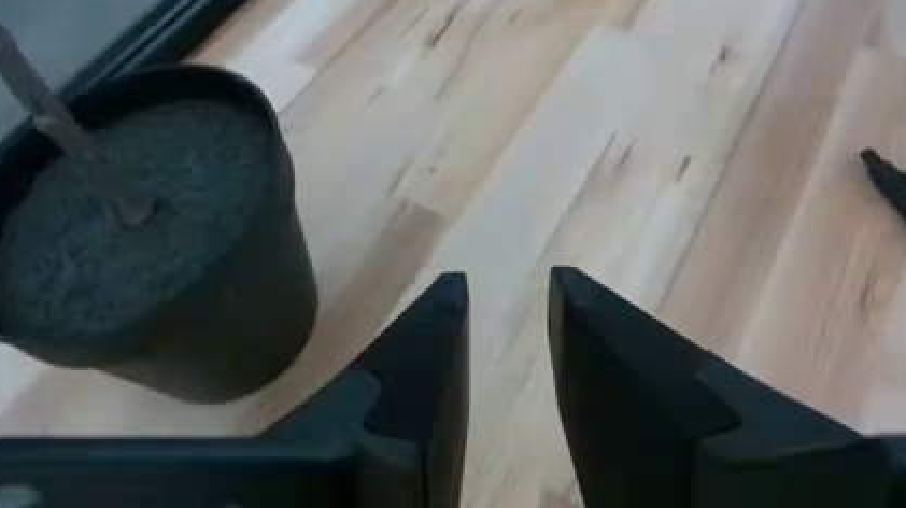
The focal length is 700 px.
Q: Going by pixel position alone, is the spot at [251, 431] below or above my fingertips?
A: below
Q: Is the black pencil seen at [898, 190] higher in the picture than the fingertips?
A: yes
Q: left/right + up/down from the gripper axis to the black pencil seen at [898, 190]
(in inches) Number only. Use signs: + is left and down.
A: (-7.1, 1.8)
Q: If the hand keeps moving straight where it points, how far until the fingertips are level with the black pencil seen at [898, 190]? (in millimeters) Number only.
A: 173
